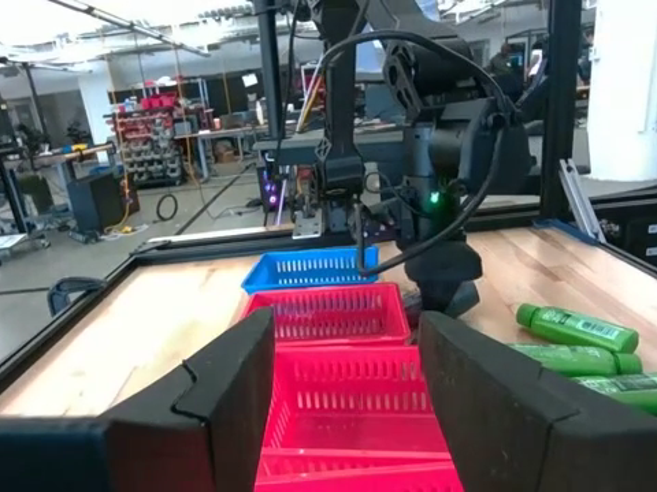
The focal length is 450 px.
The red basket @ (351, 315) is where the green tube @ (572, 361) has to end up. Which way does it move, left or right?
left
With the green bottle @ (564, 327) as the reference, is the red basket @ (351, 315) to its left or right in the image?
left
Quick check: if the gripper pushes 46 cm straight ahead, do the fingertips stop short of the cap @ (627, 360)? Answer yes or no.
no
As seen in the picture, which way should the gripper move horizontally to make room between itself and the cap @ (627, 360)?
left
